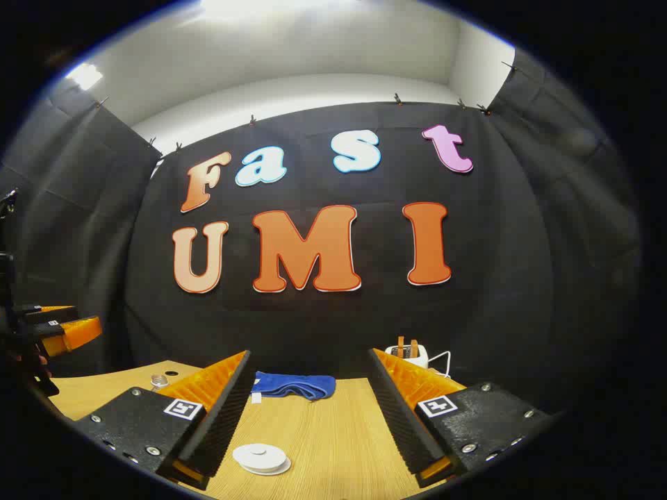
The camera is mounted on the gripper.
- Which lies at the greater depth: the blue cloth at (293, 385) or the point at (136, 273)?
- the point at (136, 273)
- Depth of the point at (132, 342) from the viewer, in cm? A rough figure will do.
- 61 centimeters
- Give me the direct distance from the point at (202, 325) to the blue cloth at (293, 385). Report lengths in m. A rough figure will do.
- 0.40 meters
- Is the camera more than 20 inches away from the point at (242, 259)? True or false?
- true
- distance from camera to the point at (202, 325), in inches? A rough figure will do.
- 25 inches
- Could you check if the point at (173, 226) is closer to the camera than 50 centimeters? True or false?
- false
